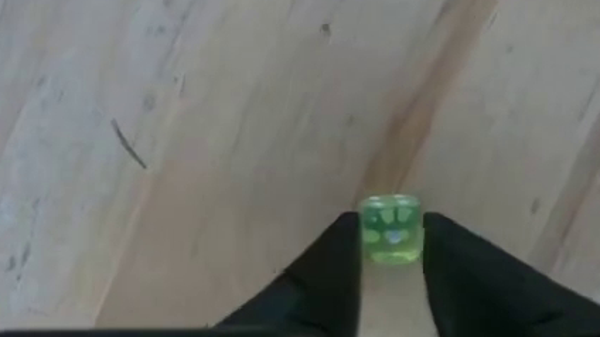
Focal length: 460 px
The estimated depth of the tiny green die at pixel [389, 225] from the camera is 10.6 cm.
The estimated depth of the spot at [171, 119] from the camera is 11.2 cm.
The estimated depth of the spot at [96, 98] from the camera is 11.2 cm.
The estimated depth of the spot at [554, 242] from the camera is 11.1 cm.
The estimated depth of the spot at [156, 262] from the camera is 11.7 cm.
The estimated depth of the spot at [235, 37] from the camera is 10.8 cm.
